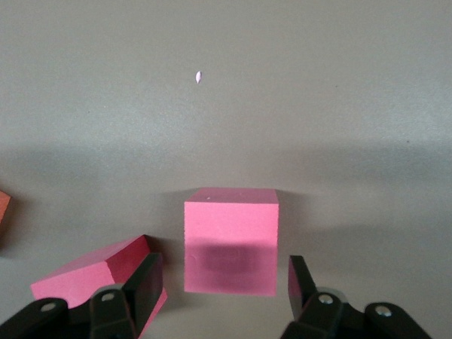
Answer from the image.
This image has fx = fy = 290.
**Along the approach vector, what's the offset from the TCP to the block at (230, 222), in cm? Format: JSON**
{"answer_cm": 2.3}

